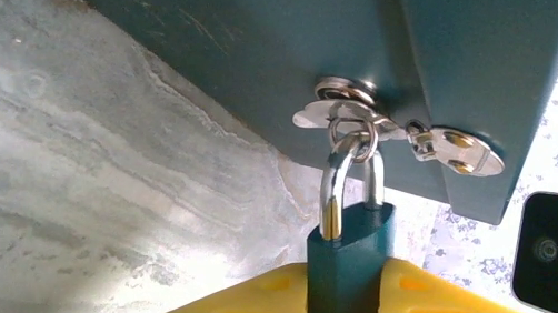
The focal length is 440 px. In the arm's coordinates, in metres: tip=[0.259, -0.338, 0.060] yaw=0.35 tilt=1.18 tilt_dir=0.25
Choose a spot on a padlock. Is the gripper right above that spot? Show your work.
Padlock: at (350, 245)
Going straight down, the gripper lands at: (172, 229)
Gap right in the picture: about -0.004 m
Gap up in the picture: about 0.018 m (as if seen from straight overhead; perspective puts the point's pixel below the landing spot)
Picture right, in the arm's axes = (cos(yaw), sin(yaw)) = (cos(0.35), sin(0.35)) = (0.939, 0.343)
Picture up, in the arm's axes = (-sin(yaw), cos(yaw)) = (-0.343, 0.939)
Move = gap right * picture right + gap up * picture up = -0.004 * (0.939, 0.343) + 0.018 * (-0.343, 0.939) = (-0.010, 0.016) m
Goal = tip + move = (0.259, -0.338) + (-0.010, 0.016) = (0.249, -0.322) m
Length of the move = sqrt((-0.010)^2 + 0.016^2) = 0.019 m
Lined up (within 0.02 m)? 0.019 < 0.02, so yes
